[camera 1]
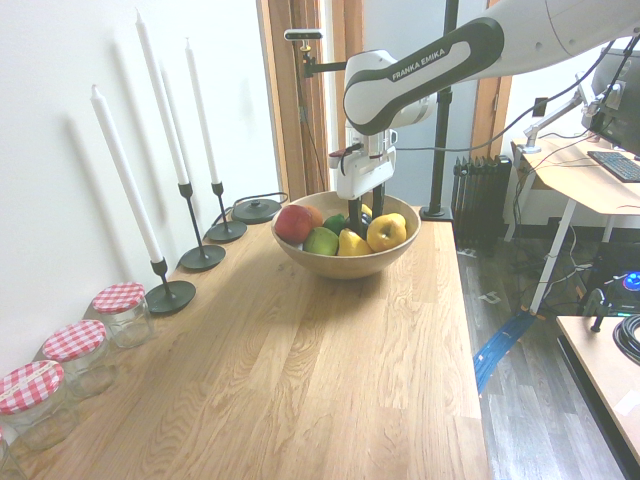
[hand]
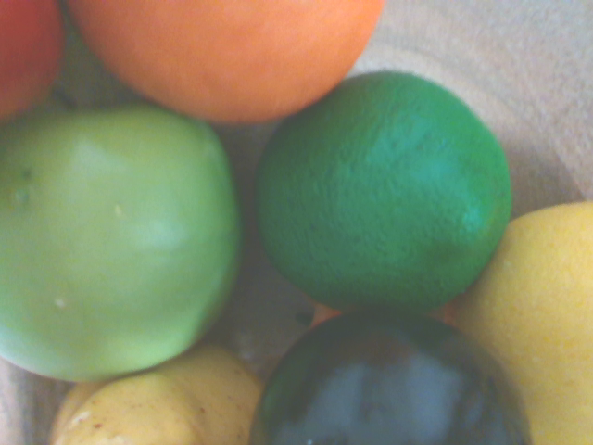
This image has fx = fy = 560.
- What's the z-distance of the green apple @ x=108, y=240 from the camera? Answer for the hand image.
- 13.9 centimetres.
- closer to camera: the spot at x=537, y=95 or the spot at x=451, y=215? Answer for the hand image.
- The spot at x=451, y=215.
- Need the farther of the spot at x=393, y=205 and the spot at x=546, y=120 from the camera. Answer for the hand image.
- The spot at x=546, y=120.
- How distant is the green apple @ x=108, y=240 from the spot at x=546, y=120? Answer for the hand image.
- 14.9 centimetres.
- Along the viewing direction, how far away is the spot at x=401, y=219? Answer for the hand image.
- 14.4 centimetres.
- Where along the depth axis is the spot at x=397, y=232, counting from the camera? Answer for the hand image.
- 14.4 centimetres.
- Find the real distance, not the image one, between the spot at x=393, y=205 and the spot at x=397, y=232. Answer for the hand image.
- 0.7 centimetres.
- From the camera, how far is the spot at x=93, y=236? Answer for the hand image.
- 13.8 centimetres.
